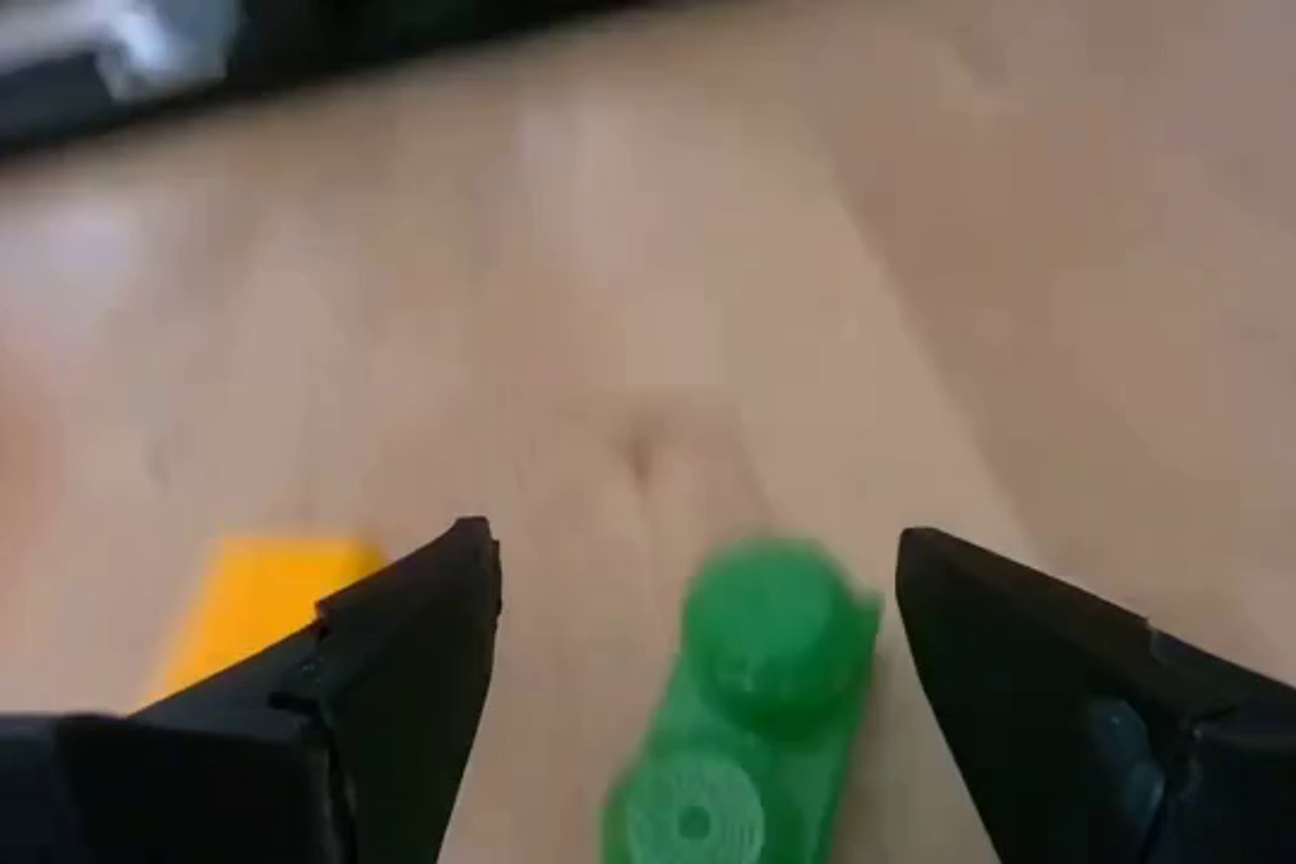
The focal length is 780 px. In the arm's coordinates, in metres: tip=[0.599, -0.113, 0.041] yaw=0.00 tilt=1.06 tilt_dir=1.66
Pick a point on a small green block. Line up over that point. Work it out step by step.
Small green block: pixel (745, 711)
Where the gripper would land: (709, 606)
Offset right in the picture ≈ 0.004 m
Offset up in the picture ≈ -0.014 m
Picture right, in the arm's axes = (cos(yaw), sin(yaw)) = (cos(0.00), sin(0.00)) = (1.000, 0.000)
Picture up, in the arm's axes = (-sin(yaw), cos(yaw)) = (0.000, 1.000)
Move = offset right · picture right + offset up · picture up = 0.004 · (1.000, 0.000) + (-0.014) · (0.000, 1.000) = (0.004, -0.014) m
Target = tip + move = (0.599, -0.113) + (0.004, -0.014) = (0.603, -0.127) m
Length of the move = √(0.004² + (-0.014)²) = 0.015 m
Lined up to begin with (within 0.02 m)? 0.015 < 0.02, so yes
